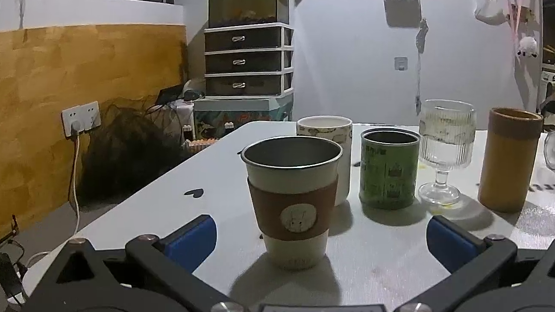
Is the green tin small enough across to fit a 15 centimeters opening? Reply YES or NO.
YES
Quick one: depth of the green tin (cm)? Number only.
36.0
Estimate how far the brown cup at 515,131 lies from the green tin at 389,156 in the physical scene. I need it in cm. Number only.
15.5
